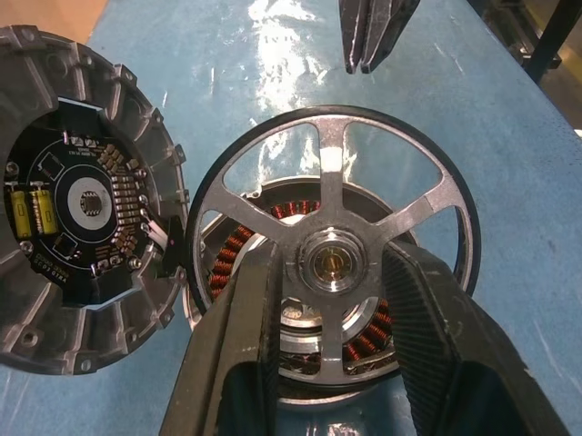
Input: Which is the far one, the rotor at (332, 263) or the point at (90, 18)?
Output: point at (90, 18)
